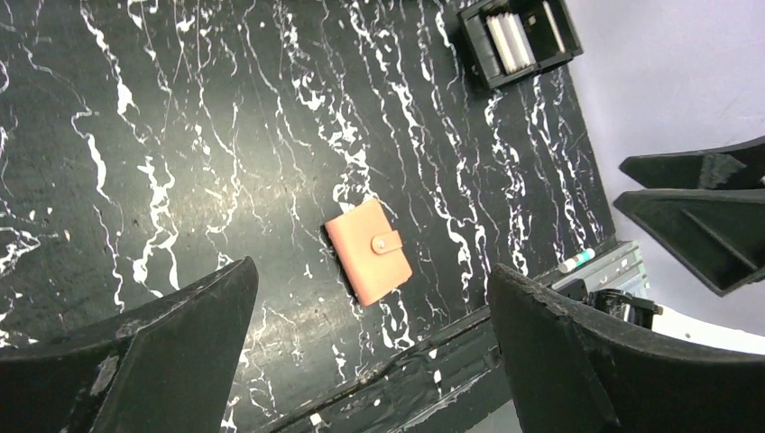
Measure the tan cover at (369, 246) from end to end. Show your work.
True size ≈ 10.3 cm
Opposite edges: (352, 210), (390, 291)
Apparent size = √((390 - 352)² + (291 - 210)²) = 89 px
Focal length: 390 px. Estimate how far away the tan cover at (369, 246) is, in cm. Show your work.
Distance = focal length · true size / apparent size = 390 · 10.3 / 89 = 45.1 cm
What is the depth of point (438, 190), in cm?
53.1
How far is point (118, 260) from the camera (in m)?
0.34
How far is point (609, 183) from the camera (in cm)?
73.5
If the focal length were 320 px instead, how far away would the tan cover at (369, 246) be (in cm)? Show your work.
Distance = focal length · true size / apparent size = 320 · 10.3 / 89 = 37.0 cm
